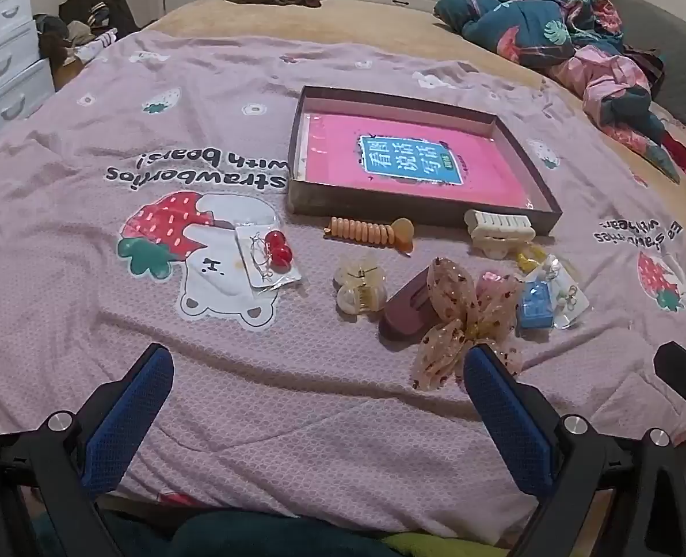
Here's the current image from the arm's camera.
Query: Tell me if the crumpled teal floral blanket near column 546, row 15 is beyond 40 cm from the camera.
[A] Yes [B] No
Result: [A] Yes
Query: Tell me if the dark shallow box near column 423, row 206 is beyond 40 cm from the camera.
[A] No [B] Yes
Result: [A] No
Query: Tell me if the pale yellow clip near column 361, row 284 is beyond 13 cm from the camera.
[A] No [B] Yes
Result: [B] Yes
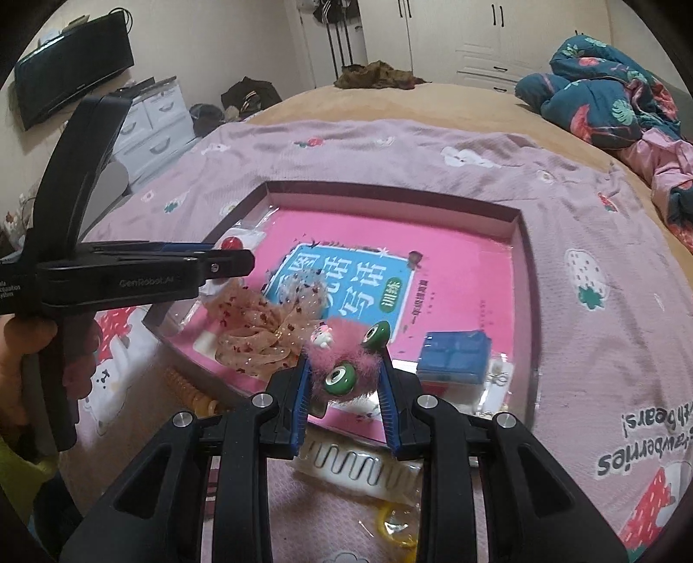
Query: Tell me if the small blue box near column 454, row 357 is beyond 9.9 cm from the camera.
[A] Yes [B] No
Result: [A] Yes
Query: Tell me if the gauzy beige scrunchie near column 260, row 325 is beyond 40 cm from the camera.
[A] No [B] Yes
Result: [A] No
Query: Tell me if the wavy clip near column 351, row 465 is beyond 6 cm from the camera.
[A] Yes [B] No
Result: [A] Yes
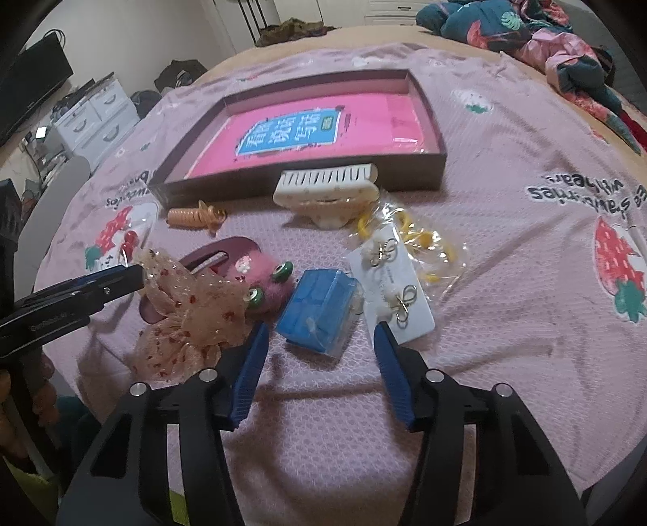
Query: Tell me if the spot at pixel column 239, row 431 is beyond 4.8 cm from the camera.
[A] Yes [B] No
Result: [A] Yes
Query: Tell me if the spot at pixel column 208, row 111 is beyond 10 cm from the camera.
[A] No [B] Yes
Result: [B] Yes
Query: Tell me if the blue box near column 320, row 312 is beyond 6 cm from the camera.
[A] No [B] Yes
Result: [B] Yes
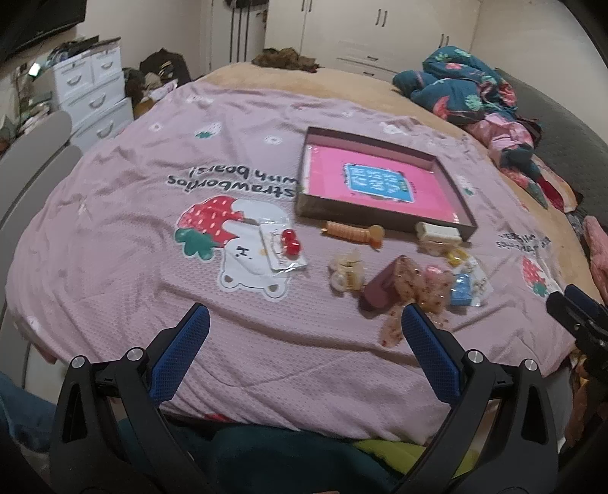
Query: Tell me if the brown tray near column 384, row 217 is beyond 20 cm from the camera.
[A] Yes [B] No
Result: [A] Yes
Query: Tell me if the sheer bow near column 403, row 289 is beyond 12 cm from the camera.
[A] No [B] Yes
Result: [B] Yes
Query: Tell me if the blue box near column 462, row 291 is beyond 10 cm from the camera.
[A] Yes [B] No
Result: [A] Yes
